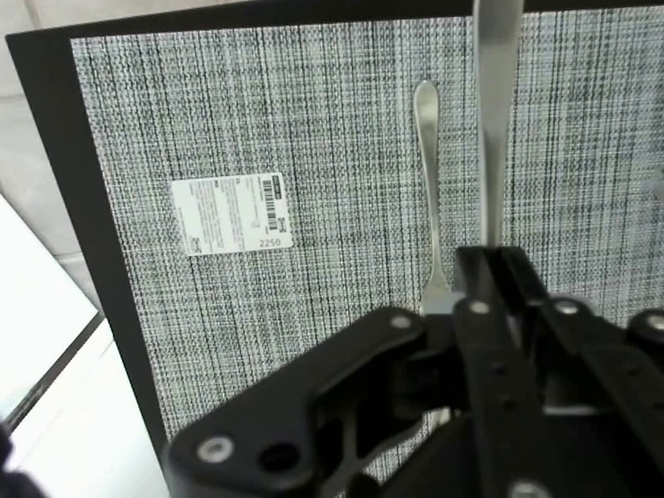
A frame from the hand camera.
Turning the photo upside down by spinning it 180 degrees, on which side would the grey placemat at 231,102 appear, right or left?
Answer: right
If air were blown at the grey placemat at 231,102 from the photo's middle outward, which way would the grey placemat at 231,102 be pushed, left or right?
Answer: left
